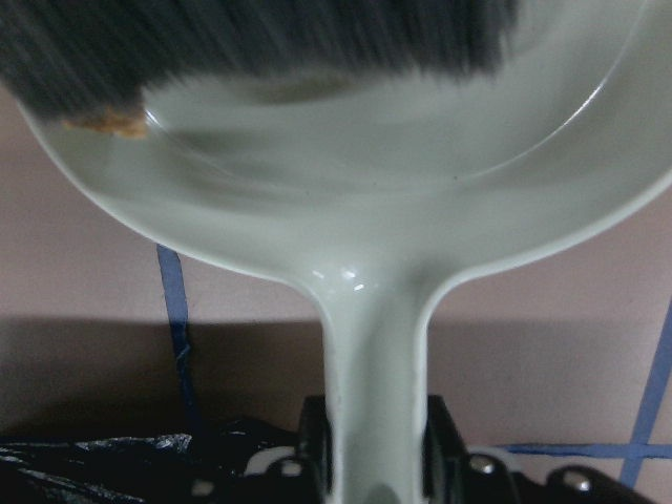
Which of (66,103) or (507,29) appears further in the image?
(507,29)

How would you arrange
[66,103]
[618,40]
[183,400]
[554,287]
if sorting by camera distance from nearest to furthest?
[66,103], [618,40], [554,287], [183,400]

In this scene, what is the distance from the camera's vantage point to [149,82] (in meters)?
0.169

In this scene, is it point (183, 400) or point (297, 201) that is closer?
point (297, 201)

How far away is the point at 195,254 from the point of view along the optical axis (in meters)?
0.149

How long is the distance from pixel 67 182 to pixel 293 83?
112mm

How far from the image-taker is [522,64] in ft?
0.613

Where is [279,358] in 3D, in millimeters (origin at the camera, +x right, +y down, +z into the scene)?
(-30, 54, 248)

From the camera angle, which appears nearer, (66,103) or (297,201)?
(66,103)

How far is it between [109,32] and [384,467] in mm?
151

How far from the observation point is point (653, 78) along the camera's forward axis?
0.540ft

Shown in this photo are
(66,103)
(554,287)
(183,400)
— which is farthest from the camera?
(183,400)

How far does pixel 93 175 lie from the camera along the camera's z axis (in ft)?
0.485

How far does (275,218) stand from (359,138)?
5.7cm

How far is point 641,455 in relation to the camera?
0.263 metres

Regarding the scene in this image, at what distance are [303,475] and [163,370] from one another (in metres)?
0.166

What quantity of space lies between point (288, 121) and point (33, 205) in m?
0.125

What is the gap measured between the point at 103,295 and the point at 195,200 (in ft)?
0.348

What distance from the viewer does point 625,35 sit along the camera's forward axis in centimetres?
17.4

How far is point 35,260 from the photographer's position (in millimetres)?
232

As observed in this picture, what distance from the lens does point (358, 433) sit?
14.5 cm

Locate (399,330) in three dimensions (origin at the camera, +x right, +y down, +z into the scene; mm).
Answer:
(19, 24, 148)

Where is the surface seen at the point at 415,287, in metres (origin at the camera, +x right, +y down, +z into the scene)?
(0.024, 0.011, 0.152)
